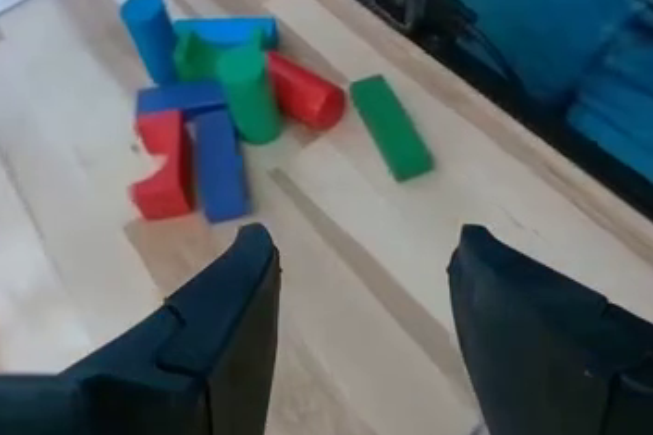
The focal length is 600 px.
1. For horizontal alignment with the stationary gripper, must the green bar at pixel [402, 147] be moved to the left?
yes
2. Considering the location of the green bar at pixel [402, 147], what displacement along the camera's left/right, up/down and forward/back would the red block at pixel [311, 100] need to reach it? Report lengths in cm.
5.3 cm right; 2.8 cm down; 1.5 cm back
